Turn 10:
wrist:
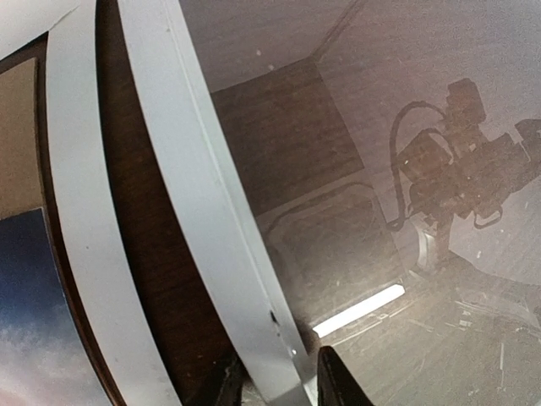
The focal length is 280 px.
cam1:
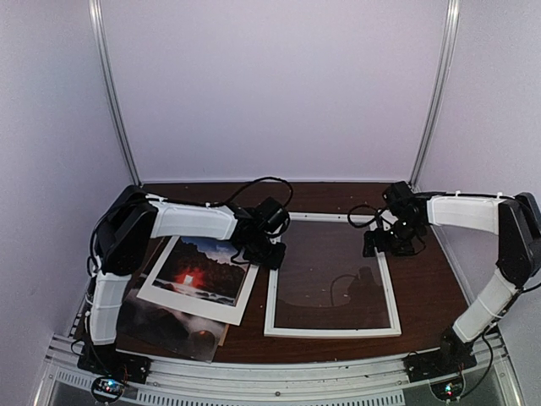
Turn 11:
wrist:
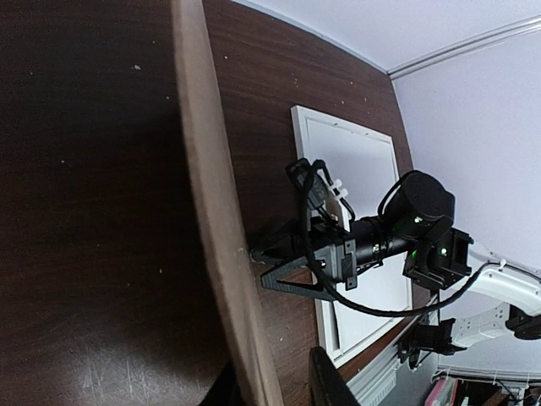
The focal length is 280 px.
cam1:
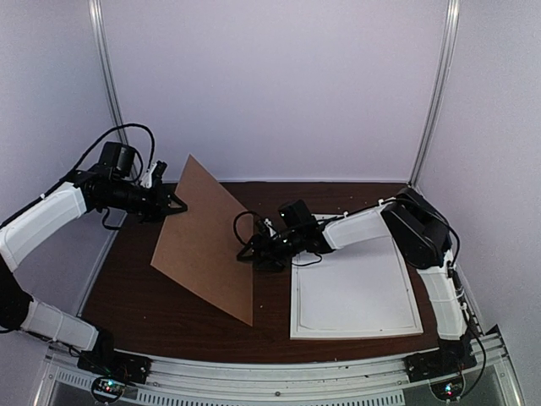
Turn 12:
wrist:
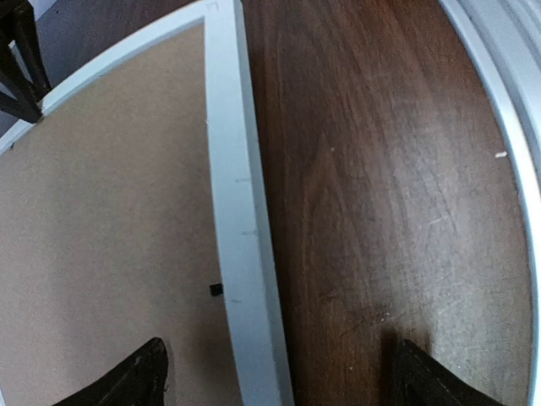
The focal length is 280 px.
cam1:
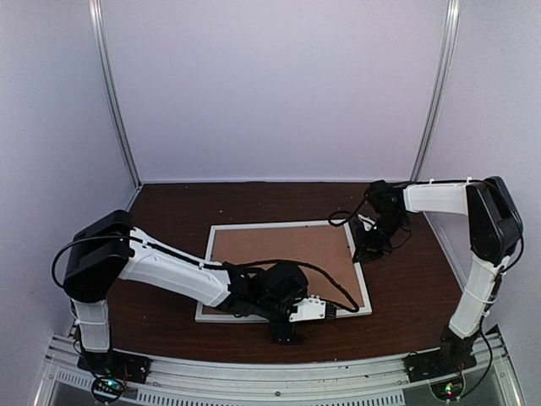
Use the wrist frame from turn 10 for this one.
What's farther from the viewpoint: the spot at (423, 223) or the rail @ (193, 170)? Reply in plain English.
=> The spot at (423, 223), it's more distant.
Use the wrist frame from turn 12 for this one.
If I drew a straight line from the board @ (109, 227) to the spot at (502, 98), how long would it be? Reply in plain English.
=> approx 20.6 centimeters
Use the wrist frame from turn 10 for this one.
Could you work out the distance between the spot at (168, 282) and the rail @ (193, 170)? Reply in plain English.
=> Looks like 4.0 centimeters.
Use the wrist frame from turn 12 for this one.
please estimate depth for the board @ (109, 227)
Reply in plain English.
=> Around 13.3 centimeters.
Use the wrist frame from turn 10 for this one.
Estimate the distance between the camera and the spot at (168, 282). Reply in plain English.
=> Maybe 9.1 centimeters.
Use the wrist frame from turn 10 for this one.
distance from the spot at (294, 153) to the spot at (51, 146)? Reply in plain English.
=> Close to 9.1 centimeters.
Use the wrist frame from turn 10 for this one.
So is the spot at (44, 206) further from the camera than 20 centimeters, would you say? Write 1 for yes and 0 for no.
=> 0
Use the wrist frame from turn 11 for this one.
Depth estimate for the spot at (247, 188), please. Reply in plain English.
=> Roughly 36.7 centimeters from the viewpoint.
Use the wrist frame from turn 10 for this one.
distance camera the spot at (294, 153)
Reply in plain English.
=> Somewhere near 9.7 centimeters.
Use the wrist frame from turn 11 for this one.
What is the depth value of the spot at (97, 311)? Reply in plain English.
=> The camera is 22.7 centimeters from the spot at (97, 311).
